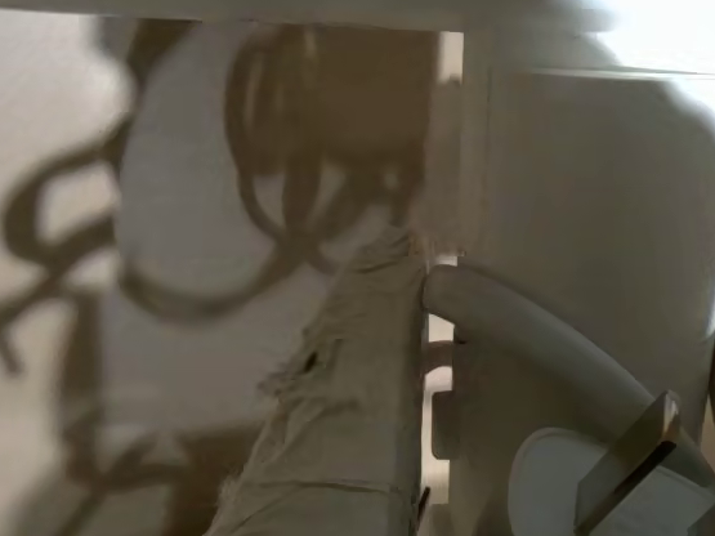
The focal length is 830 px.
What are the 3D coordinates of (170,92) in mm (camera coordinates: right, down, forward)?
(-49, -47, 235)

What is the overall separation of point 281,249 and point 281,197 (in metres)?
0.02

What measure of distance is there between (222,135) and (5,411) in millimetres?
106

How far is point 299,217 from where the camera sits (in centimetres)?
25.8

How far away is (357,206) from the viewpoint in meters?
0.26

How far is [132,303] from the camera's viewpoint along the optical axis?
0.26 meters

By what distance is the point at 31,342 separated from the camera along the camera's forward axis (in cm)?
25.6

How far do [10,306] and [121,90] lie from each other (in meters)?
0.07

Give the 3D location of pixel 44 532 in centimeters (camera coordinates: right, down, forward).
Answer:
(-10.1, 8.7, 28.7)

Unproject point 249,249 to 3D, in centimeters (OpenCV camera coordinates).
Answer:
(-3.1, -0.5, 25.9)

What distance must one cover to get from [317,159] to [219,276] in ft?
0.15

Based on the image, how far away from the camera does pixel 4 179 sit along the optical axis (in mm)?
235

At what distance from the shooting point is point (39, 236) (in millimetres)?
243

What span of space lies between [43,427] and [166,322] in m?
0.05

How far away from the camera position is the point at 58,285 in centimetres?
25.1

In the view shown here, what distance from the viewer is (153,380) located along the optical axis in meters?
0.27

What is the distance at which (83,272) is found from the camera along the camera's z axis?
0.823 feet

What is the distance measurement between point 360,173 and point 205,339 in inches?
2.79
